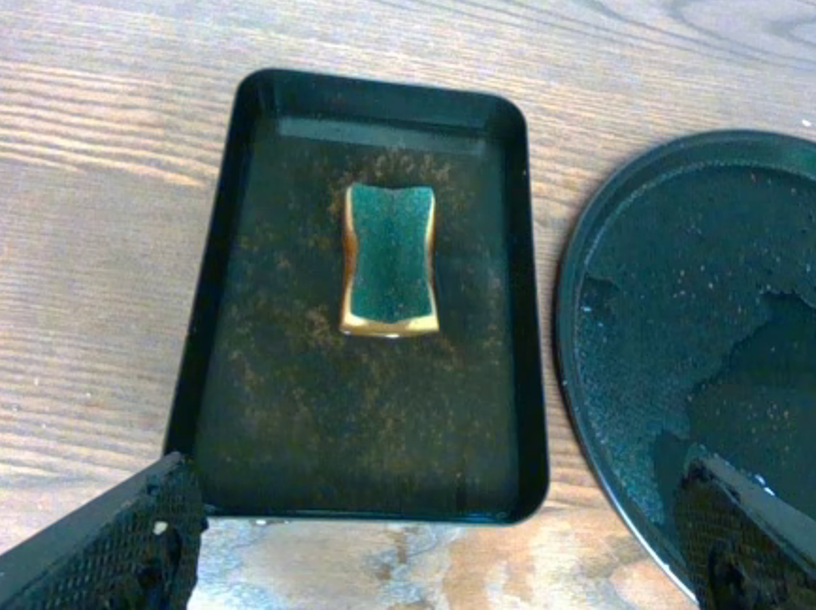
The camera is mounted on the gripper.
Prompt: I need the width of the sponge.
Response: 2.0 in

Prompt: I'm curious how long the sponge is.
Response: 3.6 in

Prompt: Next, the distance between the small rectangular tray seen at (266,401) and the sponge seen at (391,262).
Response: 4.1 in

